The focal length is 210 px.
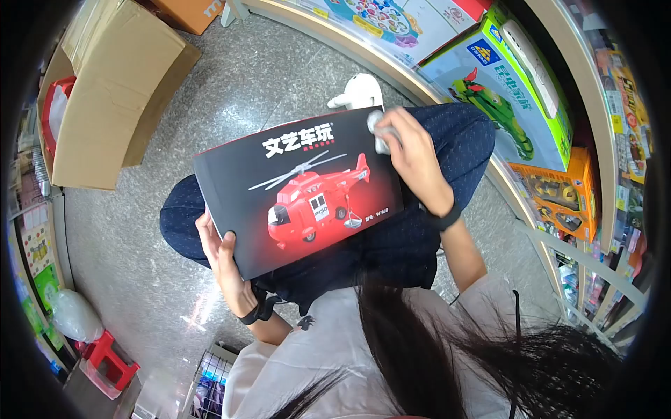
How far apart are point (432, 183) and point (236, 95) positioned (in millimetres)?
495

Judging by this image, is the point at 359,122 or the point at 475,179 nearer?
the point at 359,122

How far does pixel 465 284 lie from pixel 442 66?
39.2 centimetres

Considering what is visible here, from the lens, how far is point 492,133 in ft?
0.945

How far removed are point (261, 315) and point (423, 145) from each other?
33.9 cm

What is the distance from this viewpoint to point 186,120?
449 mm

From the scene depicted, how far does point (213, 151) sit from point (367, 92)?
321mm

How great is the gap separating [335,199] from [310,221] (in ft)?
0.152

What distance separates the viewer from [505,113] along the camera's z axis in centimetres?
26.8

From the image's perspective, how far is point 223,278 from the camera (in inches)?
9.77

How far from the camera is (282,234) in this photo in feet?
0.920

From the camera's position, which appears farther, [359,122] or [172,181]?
[172,181]

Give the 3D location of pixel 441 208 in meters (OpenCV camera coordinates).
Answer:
(0.144, 0.002, 0.261)

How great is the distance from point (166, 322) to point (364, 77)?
111.8 cm

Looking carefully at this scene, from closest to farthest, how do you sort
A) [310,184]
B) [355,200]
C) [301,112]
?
[310,184], [355,200], [301,112]

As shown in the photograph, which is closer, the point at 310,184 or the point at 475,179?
the point at 310,184

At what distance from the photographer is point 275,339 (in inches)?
12.50

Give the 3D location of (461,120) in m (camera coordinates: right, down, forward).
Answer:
(0.222, -0.150, 0.303)

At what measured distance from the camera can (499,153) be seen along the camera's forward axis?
398 mm

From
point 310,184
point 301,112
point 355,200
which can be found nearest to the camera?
point 310,184

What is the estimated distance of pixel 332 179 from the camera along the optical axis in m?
0.293

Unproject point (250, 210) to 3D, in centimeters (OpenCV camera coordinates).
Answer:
(-10.5, 0.4, 25.6)

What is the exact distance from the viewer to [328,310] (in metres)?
0.301
